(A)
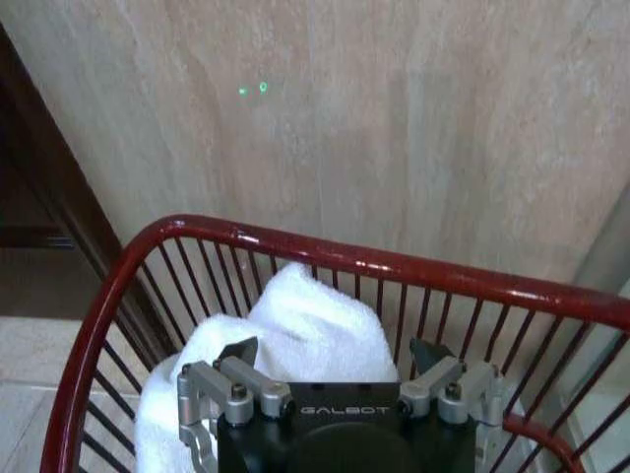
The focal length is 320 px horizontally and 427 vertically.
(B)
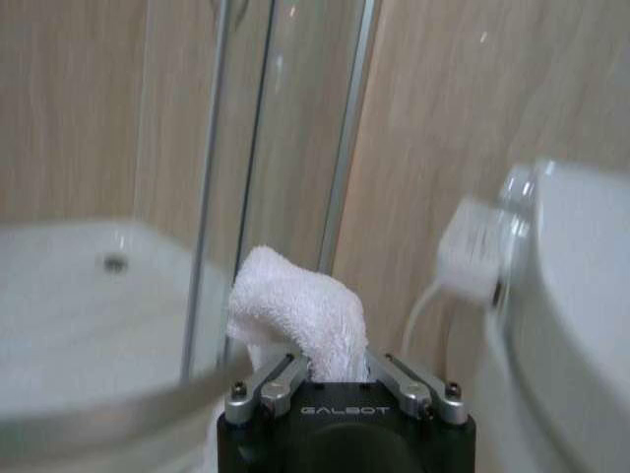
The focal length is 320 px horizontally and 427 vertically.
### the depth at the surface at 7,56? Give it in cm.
84.3

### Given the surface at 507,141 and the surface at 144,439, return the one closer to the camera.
surface at 144,439

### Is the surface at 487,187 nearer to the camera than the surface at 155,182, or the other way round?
surface at 487,187

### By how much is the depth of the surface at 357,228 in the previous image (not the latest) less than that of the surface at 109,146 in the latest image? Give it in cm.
75.6

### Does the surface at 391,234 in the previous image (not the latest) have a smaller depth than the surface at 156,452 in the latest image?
yes

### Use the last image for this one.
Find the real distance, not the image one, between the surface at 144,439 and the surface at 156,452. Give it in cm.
3.1

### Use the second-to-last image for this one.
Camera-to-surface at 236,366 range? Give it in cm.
14.6

